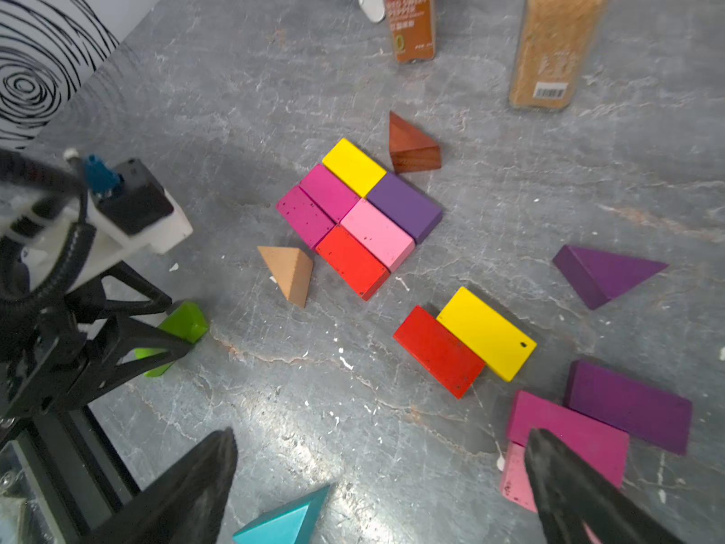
[request] Find the depth of the yellow brick at pixel x=473, y=322. Use centimetres. Roughly is fine. Spell it out.
[reply] Twenty-one centimetres.
[request] What's the camera's distance to the red brick at pixel x=427, y=341 (centimetres)? Roughly is fine. Spell it out.
[reply] Twenty-two centimetres.
[request] will need to grip the red brick at pixel x=427, y=341, how wide is it
Use centimetres. Roughly is fine. Spell it out.
[reply] Three centimetres.
[request] Give me the width of the yellow brick at pixel x=473, y=322, please. Use centimetres. Roughly is fine. Spell it out.
[reply] Three centimetres.
